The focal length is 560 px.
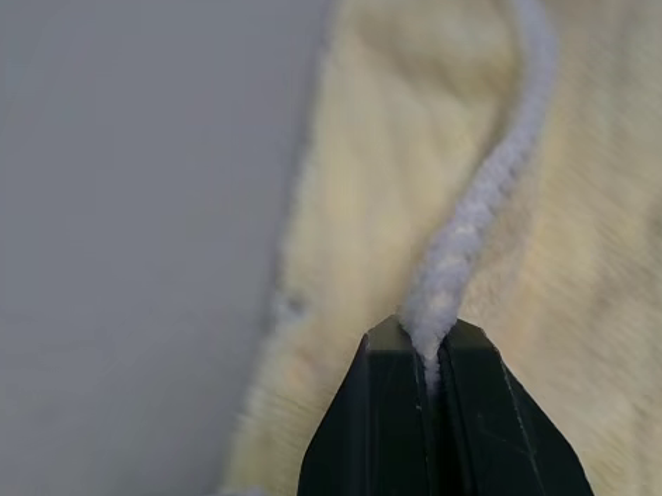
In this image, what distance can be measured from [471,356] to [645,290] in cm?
6.5

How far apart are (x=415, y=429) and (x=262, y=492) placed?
5.3cm

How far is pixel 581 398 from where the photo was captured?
10.3 centimetres

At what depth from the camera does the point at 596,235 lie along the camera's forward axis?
12.1 centimetres

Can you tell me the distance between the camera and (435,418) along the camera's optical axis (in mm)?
73

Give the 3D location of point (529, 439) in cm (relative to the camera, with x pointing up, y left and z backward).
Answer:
(-2.2, -2.3, -6.2)

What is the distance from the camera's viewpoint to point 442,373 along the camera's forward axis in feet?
0.24

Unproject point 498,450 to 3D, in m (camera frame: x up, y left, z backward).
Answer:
(-0.023, -0.019, -0.060)

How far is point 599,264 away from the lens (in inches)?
4.62

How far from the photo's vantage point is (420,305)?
86 millimetres

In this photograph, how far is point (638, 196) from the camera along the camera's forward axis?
13.0 cm

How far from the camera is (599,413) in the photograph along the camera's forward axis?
0.332ft

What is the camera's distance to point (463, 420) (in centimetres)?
6.4

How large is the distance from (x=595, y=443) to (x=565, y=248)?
4.2 cm

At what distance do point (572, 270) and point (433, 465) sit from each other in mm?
71

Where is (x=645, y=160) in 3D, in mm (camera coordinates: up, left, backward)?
(22, -80, -137)
